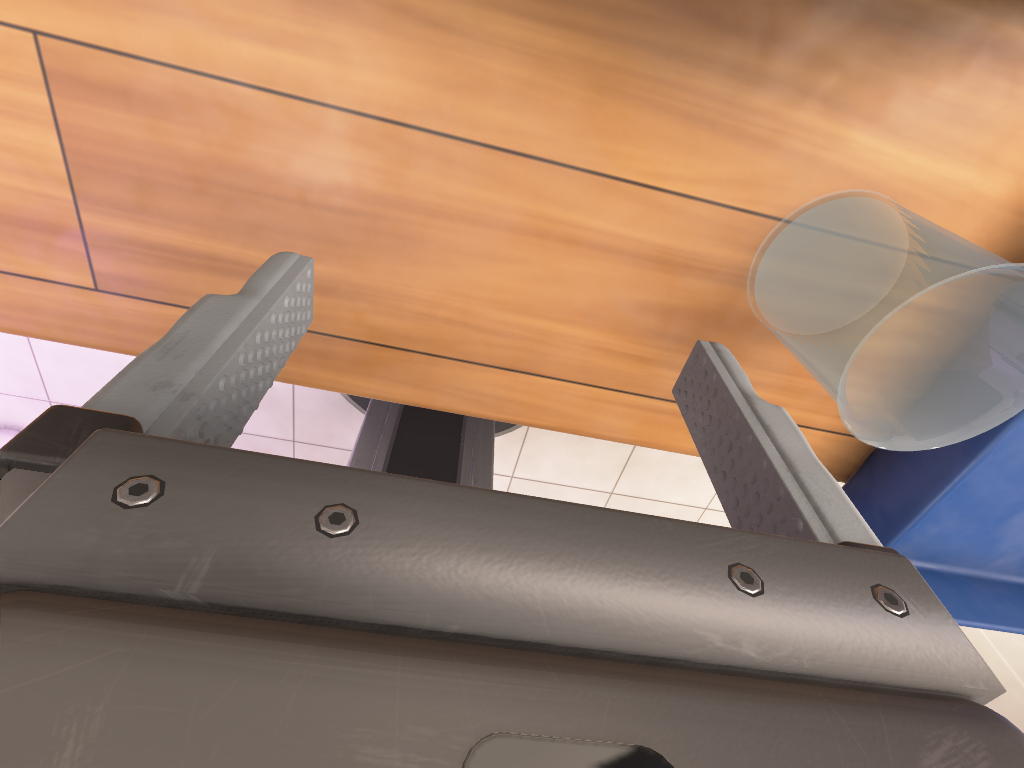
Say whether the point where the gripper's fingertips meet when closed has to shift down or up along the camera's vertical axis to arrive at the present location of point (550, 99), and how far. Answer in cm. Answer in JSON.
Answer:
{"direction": "up", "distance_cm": 12.1}

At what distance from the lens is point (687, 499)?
1.53 m

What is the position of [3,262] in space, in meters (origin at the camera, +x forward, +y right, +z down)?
(0.295, -0.290, -0.069)

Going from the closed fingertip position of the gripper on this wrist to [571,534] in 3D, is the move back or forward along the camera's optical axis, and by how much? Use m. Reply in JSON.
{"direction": "back", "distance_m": 0.087}

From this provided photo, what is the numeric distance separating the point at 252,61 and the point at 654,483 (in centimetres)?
142.7

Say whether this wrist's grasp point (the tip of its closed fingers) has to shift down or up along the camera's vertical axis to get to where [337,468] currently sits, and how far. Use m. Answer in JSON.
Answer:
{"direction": "down", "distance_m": 0.026}

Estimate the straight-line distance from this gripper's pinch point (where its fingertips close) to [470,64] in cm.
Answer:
16.1

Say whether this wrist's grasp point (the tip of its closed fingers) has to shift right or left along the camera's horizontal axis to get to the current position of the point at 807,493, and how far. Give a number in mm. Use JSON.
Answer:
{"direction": "right", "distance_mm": 60}

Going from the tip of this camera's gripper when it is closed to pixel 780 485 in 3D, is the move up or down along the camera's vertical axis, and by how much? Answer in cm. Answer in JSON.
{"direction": "down", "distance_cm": 3.7}

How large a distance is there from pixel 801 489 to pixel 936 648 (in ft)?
0.14

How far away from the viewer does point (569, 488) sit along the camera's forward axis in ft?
4.92

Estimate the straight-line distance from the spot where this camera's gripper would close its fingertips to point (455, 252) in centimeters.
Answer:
15.6

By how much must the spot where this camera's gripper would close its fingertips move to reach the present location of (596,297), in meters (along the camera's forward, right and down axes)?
(0.158, 0.052, -0.036)

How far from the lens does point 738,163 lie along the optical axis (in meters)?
0.27

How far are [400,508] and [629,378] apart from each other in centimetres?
29.7

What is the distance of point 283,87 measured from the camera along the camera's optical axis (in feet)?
0.81

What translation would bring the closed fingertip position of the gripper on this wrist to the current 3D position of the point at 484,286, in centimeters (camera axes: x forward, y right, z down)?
(15.3, -1.5, -4.2)

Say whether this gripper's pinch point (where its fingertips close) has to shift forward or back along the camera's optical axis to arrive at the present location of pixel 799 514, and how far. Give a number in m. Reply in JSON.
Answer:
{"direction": "back", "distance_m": 0.052}

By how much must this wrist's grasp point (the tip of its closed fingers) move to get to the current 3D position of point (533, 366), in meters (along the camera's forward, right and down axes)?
(0.186, 0.015, 0.005)

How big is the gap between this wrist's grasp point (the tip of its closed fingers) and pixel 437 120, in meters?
0.16
